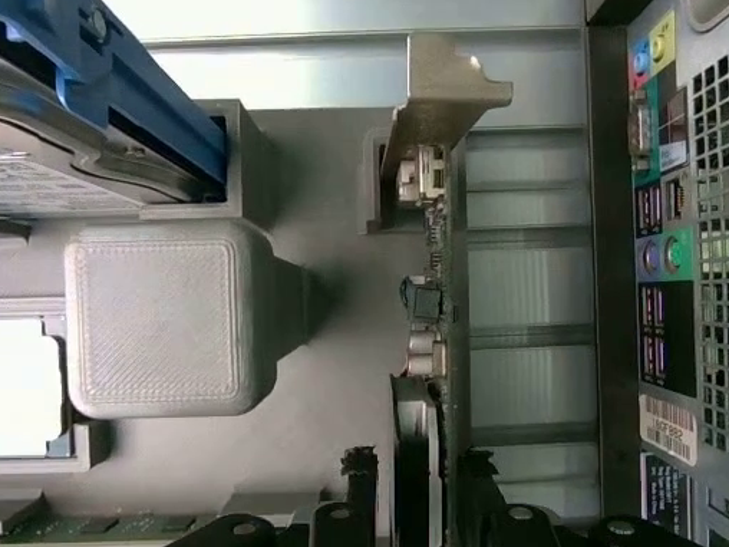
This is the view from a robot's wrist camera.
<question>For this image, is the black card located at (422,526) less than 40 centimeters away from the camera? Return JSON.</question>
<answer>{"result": true}</answer>
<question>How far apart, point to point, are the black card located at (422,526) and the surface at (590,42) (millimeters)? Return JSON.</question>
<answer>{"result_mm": 181}</answer>
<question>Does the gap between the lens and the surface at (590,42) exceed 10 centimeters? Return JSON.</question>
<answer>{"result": true}</answer>
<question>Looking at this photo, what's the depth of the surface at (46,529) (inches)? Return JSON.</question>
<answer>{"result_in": 8.0}</answer>
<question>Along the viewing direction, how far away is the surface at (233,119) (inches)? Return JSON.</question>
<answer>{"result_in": 7.3}</answer>
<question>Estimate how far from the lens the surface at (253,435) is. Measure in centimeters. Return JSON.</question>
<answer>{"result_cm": 21.9}</answer>
